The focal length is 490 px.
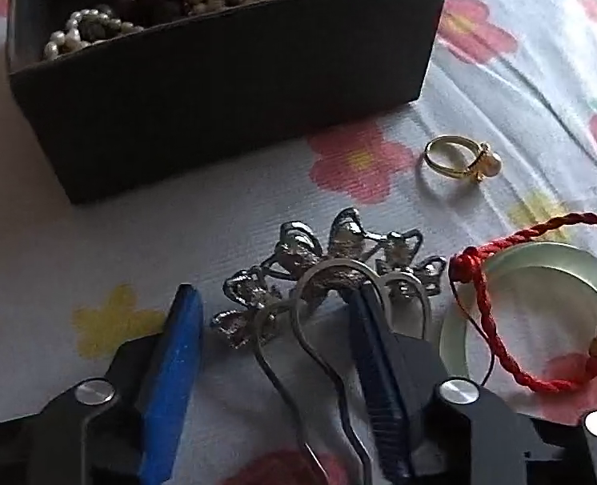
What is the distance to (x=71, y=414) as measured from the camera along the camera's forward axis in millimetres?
70

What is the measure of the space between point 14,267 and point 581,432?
0.151 meters

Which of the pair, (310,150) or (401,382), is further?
(310,150)

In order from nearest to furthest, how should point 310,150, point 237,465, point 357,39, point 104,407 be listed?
point 104,407 → point 237,465 → point 357,39 → point 310,150

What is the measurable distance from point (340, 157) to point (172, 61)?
0.219ft

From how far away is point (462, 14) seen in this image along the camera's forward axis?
0.677ft

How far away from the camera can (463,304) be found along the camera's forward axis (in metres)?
0.133

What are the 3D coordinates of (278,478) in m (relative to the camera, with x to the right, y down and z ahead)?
(-0.004, 0.058, 0.110)

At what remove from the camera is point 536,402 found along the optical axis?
11.9 centimetres

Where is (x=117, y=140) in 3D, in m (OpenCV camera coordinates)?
(-0.050, -0.028, 0.128)

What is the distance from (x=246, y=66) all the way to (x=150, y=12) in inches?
3.58

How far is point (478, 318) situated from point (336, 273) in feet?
0.144

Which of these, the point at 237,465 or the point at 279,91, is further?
the point at 279,91

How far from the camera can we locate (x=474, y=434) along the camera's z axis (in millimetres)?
70

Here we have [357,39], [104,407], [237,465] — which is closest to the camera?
[104,407]

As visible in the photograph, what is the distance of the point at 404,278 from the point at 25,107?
10.6 cm

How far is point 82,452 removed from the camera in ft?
0.209

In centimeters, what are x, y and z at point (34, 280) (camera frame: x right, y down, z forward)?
(-7.9, 1.3, 13.3)

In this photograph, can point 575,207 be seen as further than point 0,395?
Yes

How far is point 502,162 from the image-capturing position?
16.1cm

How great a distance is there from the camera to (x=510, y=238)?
0.458 ft

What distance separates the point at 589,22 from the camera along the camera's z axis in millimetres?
213

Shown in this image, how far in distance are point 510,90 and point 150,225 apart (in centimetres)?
14.6
